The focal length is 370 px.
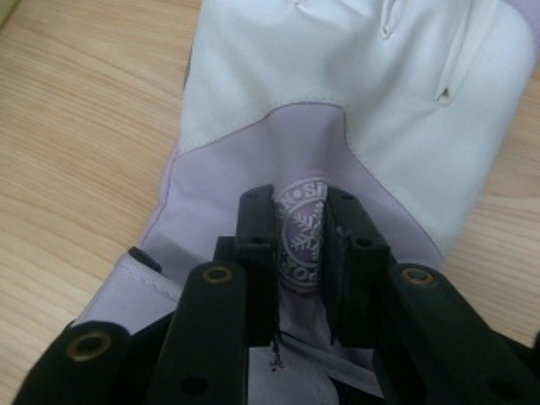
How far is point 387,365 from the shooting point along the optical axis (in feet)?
0.219

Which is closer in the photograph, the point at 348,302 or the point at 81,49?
the point at 348,302

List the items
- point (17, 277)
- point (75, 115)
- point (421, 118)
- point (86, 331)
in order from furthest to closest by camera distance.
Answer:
point (75, 115) → point (17, 277) → point (421, 118) → point (86, 331)

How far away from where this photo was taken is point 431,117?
0.104 metres

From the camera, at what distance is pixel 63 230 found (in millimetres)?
181

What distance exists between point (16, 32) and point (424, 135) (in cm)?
24.5

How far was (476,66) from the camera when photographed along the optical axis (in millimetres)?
104

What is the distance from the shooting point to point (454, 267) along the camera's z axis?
15.9cm

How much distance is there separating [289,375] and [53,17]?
0.247m

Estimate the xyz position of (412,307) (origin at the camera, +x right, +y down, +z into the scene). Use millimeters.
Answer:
(24, 18, 62)

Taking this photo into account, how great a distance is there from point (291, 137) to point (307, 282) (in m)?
0.036

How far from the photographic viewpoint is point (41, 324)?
169 mm

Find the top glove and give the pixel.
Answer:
[341,108]

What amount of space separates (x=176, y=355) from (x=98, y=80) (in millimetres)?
197

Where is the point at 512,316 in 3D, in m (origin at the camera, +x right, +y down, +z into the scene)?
(0.099, 0.047, 0.152)

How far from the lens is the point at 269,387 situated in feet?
0.261

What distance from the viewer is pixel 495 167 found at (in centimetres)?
16.8

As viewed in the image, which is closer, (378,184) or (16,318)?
(378,184)
